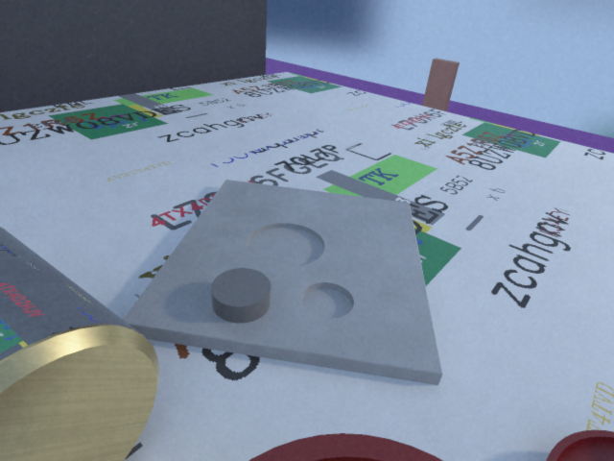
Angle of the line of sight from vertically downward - 58°
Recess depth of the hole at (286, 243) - 0.4 cm
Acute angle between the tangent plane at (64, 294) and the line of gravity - 53°
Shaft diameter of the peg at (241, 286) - 3.1 cm
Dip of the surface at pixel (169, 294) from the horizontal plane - 0°
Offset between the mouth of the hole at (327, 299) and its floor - 0.5 cm
